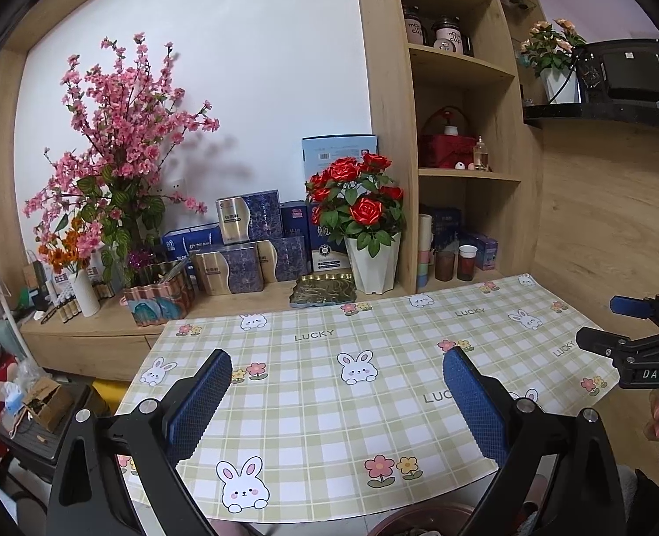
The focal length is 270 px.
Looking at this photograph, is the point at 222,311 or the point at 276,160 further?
the point at 276,160

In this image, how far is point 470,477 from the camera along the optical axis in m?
0.251

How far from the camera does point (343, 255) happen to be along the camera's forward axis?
102.0cm

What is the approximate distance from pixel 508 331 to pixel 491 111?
0.788 meters

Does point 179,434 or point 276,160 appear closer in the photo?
point 179,434

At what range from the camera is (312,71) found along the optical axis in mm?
846

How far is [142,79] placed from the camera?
567 mm

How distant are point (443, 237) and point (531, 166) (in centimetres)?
47.8

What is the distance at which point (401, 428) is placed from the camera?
1.180 ft

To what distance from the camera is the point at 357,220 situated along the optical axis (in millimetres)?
656

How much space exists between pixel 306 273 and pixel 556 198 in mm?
960

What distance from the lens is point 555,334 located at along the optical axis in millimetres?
485

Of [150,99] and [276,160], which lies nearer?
[150,99]

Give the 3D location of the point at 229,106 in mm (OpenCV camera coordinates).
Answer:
(-391, -626, 859)

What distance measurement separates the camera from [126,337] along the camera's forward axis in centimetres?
71.6

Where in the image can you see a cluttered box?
(44,403)

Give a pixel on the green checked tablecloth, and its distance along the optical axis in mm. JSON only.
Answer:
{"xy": [320, 376], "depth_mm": 490}

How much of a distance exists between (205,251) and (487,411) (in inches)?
37.20

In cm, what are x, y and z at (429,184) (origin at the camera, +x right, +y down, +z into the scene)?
(40.9, -34.7, 102.1)
